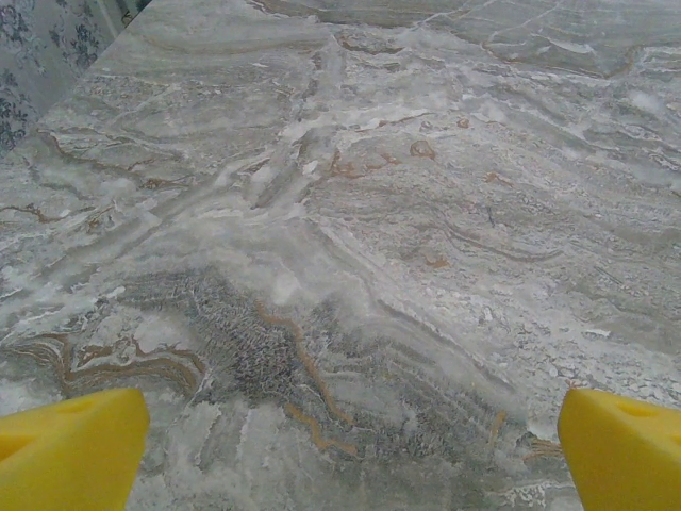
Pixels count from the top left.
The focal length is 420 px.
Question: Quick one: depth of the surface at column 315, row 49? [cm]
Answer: Close to 29.6 cm.

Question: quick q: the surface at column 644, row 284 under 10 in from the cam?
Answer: yes

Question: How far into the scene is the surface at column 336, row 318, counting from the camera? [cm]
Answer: That's 16.7 cm.

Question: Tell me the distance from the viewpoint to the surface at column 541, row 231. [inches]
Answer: That's 7.5 in.

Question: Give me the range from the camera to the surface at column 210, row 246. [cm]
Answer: That's 19.2 cm.

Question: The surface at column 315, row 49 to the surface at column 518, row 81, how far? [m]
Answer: Around 0.140 m, point to point.

